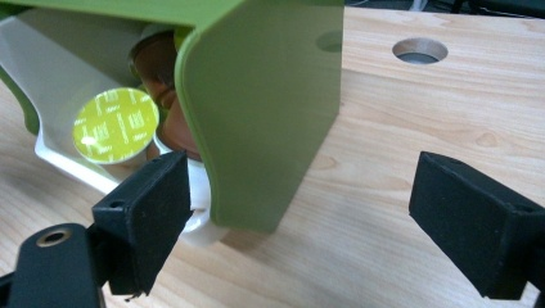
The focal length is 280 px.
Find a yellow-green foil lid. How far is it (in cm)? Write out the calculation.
Position in the image: (116, 122)
Edges: (75, 146), (154, 106)
Apparent size = √((154 − 75)² + (146 − 106)²) = 89 px
Real size ≈ 5.1 cm
Distance from the camera = focal length × real size ÷ apparent size = 280 × 5.1 ÷ 89 = 16.0 cm
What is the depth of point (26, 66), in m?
0.147
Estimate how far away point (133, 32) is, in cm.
18.5
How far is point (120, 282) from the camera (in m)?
0.065
